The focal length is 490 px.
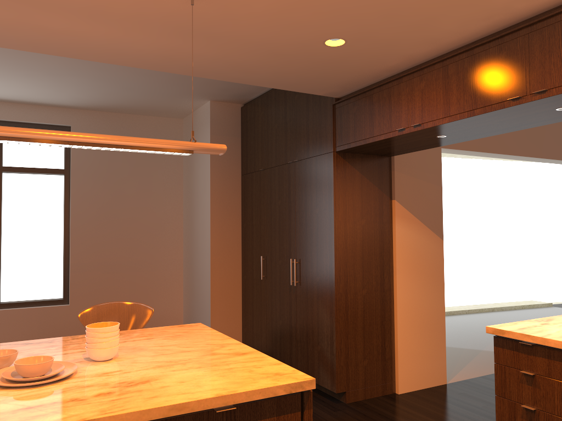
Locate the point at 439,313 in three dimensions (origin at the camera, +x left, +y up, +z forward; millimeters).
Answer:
(-1497, -978, 4603)

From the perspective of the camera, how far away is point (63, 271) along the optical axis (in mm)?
5958

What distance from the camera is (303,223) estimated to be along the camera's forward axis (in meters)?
4.56

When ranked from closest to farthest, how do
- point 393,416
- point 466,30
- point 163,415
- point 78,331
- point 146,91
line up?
1. point 163,415
2. point 466,30
3. point 393,416
4. point 146,91
5. point 78,331

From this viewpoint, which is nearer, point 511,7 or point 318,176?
point 511,7

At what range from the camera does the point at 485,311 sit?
8.58m

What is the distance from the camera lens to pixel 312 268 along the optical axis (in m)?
4.41

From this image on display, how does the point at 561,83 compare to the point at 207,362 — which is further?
the point at 561,83

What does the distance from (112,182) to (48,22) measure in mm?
3742

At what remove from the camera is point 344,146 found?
4.03 metres

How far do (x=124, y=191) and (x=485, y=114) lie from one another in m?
4.67

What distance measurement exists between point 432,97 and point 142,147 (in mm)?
1957

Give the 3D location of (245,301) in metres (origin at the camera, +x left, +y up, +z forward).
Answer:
(0.42, -1.06, 5.70)

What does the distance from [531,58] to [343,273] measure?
2.21m

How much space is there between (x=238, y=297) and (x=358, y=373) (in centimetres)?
200

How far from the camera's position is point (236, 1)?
239cm

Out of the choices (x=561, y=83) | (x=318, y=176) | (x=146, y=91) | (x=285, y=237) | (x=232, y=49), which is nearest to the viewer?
(x=561, y=83)

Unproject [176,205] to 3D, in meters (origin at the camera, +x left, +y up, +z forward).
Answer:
(1.40, 0.07, 6.52)

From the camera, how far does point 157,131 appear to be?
6.46 meters

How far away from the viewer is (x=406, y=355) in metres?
4.39

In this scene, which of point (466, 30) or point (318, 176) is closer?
point (466, 30)

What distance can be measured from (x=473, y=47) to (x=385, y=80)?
822 millimetres

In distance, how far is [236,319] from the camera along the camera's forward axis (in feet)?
18.8
